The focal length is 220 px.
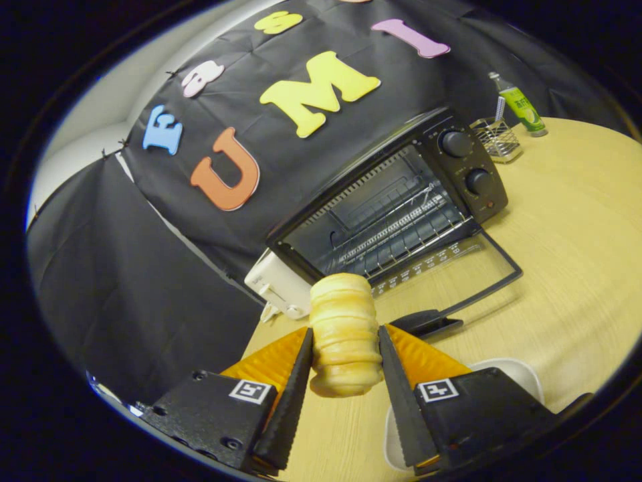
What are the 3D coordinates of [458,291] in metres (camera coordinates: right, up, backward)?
(0.154, -0.065, -0.206)

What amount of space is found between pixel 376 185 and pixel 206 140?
0.759 meters

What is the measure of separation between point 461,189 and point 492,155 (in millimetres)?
258

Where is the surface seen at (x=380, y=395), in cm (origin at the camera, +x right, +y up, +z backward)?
(5.5, -18.3, -16.5)

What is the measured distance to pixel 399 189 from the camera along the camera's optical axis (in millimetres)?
425

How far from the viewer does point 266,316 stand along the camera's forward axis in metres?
0.578

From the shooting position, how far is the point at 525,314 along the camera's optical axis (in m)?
0.119

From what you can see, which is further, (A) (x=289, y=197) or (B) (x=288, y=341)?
(A) (x=289, y=197)

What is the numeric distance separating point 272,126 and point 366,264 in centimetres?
63.7

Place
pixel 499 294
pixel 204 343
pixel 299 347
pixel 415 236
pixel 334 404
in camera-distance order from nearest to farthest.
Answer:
pixel 299 347, pixel 499 294, pixel 334 404, pixel 415 236, pixel 204 343

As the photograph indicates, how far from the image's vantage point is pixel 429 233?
282mm

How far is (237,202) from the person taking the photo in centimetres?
79.2

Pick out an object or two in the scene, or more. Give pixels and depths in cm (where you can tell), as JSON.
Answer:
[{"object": "green bottle", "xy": [520, 106]}, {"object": "wooden table", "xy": [583, 233]}, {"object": "pale ridged bread roll", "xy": [344, 333], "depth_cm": 12.1}, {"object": "white box-shaped appliance", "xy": [279, 286], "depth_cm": 38.5}, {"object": "wire mesh holder", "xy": [497, 138]}, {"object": "white dish", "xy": [520, 371]}]

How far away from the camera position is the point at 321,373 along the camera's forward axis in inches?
4.22

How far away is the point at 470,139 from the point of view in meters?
0.173

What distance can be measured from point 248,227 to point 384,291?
65.2cm

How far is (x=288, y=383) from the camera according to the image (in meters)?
0.075

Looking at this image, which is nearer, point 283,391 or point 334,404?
point 283,391
